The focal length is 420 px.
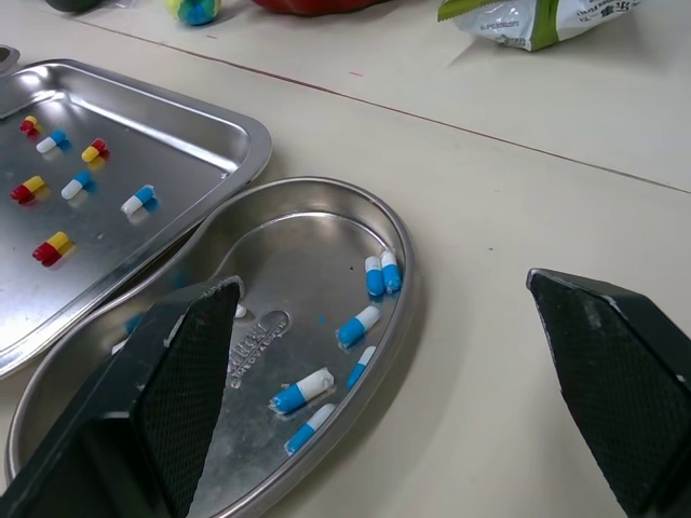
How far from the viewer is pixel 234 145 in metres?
0.263

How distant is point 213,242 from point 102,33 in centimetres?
41.9

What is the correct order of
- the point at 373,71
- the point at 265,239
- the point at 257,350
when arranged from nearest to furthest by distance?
1. the point at 257,350
2. the point at 265,239
3. the point at 373,71

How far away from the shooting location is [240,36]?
1.361 feet

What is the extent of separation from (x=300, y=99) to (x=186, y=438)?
0.288 metres

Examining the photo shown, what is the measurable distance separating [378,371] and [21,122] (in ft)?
1.267

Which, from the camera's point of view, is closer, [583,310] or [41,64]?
[583,310]

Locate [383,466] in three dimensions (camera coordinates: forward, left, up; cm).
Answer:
(13.9, -1.2, -6.9)

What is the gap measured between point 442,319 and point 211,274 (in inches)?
4.46

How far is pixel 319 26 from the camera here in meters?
0.407

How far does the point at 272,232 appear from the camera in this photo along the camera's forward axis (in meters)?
0.221

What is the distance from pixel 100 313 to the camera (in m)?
0.179

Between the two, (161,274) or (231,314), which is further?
(161,274)

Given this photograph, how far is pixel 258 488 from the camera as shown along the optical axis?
0.125 m

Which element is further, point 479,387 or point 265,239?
point 265,239

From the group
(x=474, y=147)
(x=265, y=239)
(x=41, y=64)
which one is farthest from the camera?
(x=41, y=64)

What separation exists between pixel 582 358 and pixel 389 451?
0.084 meters

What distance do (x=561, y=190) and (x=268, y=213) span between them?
15.4 centimetres

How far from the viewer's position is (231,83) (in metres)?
0.349

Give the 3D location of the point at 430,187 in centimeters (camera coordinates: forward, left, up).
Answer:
(23.1, -4.6, 4.0)

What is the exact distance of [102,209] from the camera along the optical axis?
0.857 ft

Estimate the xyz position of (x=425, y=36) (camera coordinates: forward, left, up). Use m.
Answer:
(0.362, -0.068, 0.194)

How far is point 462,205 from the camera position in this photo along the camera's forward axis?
218 mm
